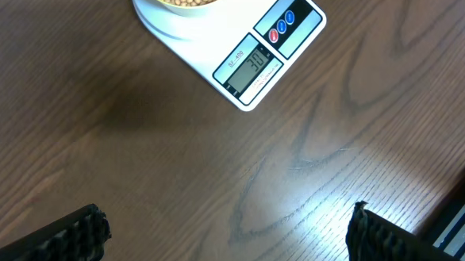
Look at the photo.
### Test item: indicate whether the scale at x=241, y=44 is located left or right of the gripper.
Looks like right.

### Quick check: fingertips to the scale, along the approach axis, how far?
Approximately 24.0 centimeters.

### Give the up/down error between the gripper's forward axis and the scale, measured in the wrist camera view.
3.3 centimeters up.

